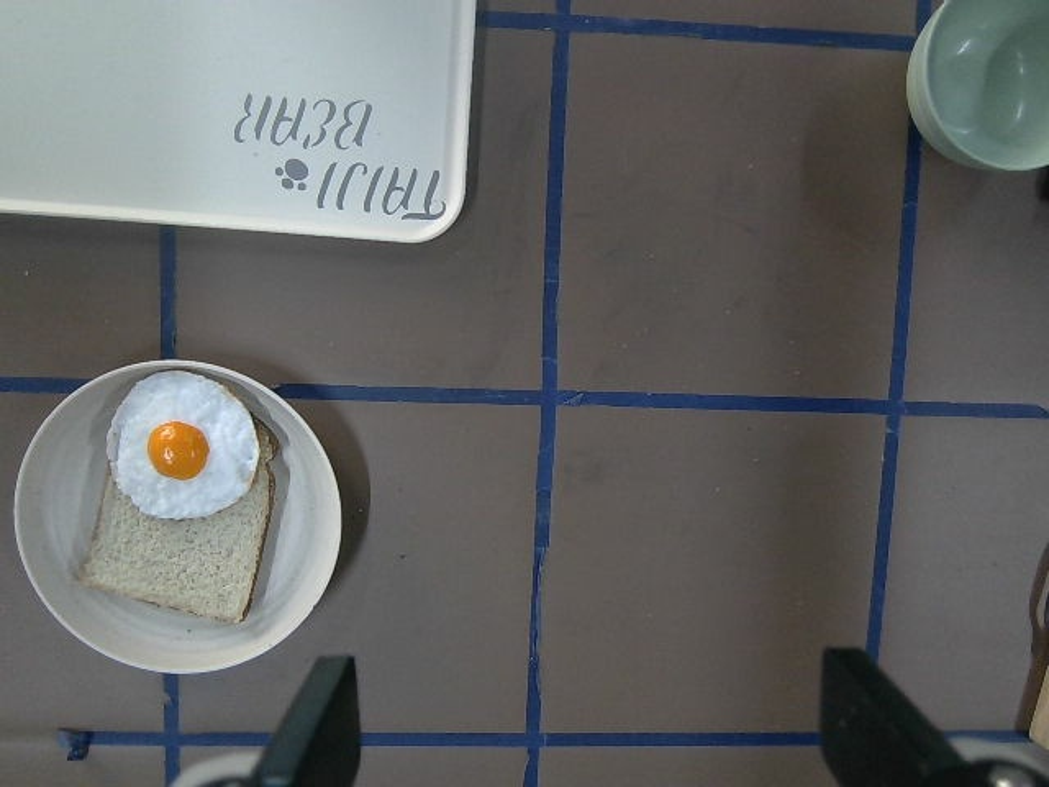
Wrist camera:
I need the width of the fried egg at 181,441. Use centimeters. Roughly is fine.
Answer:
About 9 centimeters.
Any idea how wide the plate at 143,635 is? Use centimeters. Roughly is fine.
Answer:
About 20 centimeters.
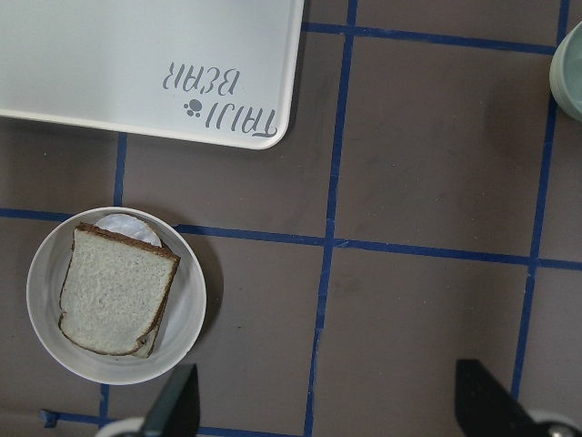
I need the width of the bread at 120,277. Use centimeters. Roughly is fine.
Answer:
About 11 centimeters.
